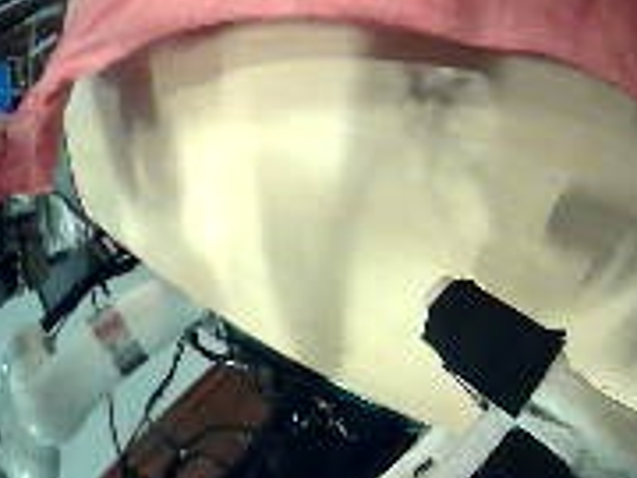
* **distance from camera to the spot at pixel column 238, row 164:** 0.17 m
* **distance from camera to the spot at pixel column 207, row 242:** 0.24 m
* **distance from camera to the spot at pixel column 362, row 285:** 0.15 m
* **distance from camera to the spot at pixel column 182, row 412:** 1.31 m
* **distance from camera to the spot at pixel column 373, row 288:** 0.15 m
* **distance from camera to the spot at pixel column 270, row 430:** 0.28 m
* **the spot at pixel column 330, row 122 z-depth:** 0.12 m
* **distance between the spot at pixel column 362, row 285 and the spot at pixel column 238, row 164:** 0.11 m
